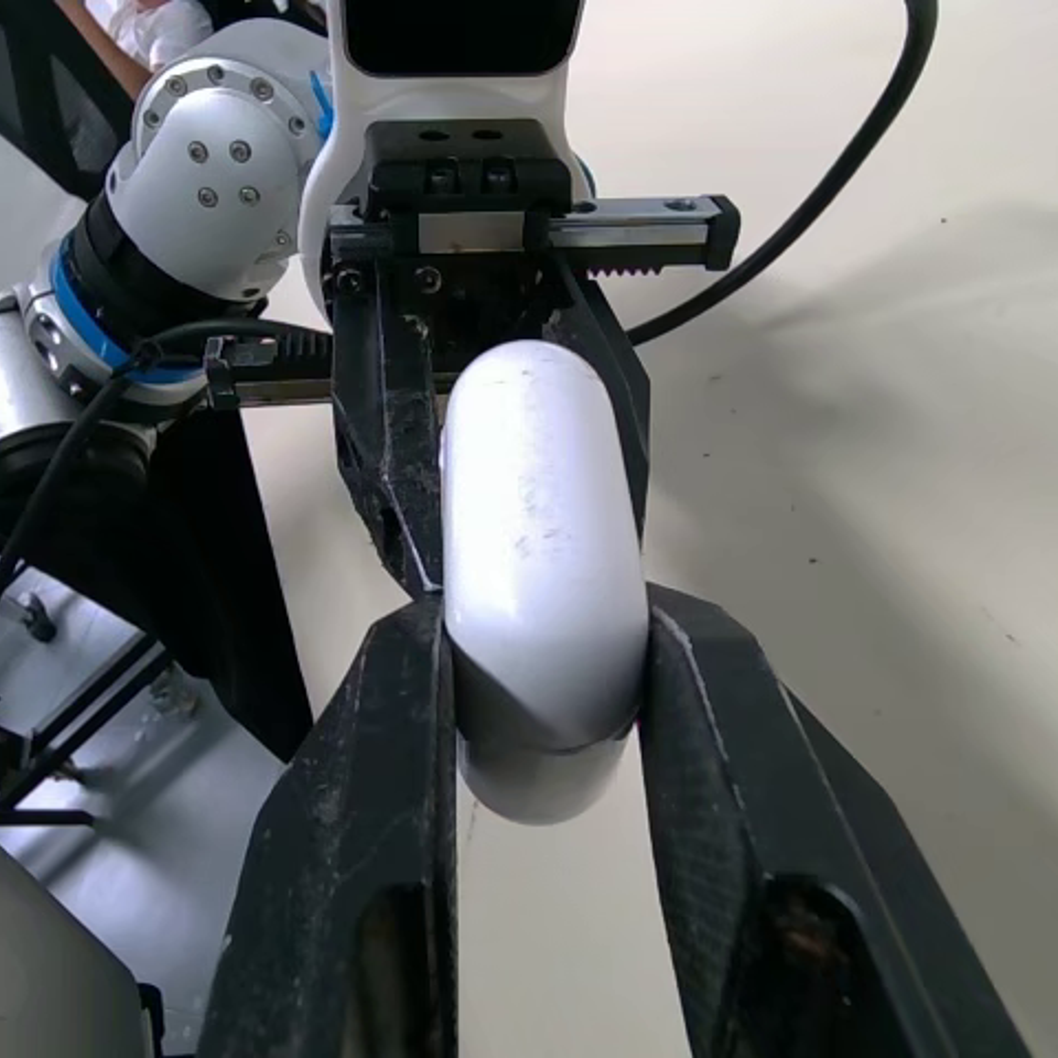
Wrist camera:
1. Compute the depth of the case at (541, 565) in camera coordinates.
It's 3.3 inches away.
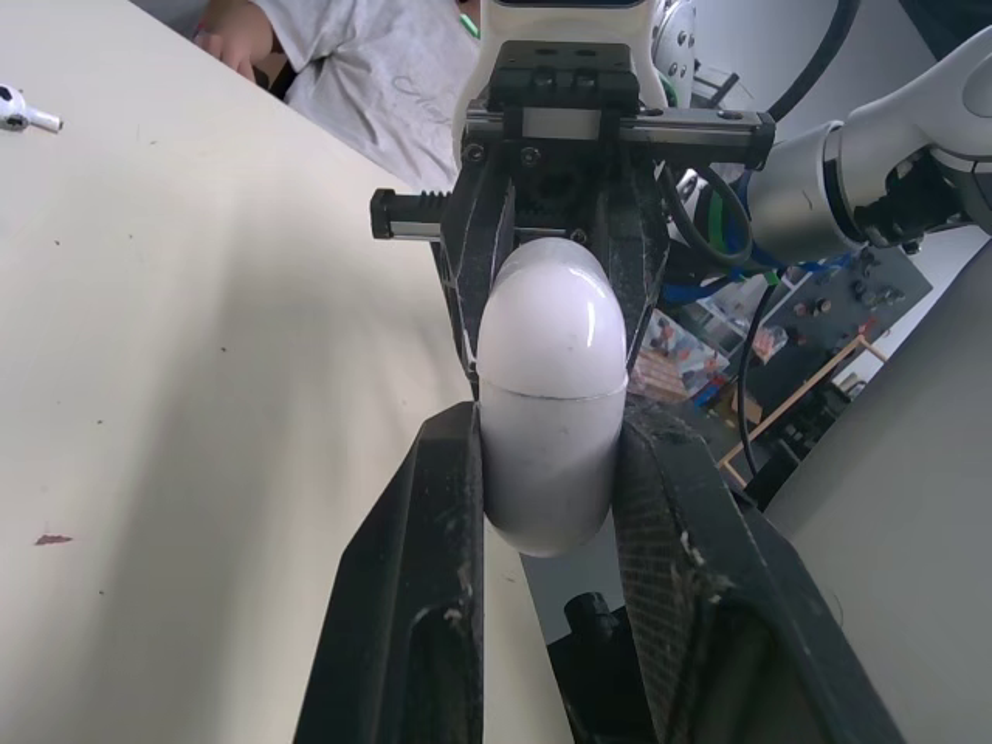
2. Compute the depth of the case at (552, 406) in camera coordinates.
It's 3.2 inches away.
